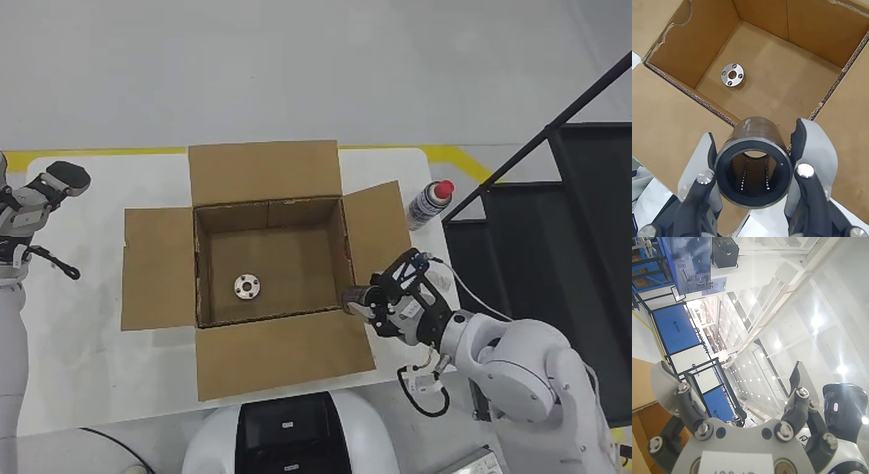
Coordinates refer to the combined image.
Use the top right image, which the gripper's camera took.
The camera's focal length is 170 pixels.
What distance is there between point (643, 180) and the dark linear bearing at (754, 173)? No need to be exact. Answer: Best guess: 838mm.
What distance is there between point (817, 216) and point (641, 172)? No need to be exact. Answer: Best guess: 962mm.
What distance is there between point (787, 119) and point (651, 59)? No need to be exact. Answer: Best guess: 289mm.
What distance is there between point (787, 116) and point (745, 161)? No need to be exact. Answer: Best guess: 262mm.
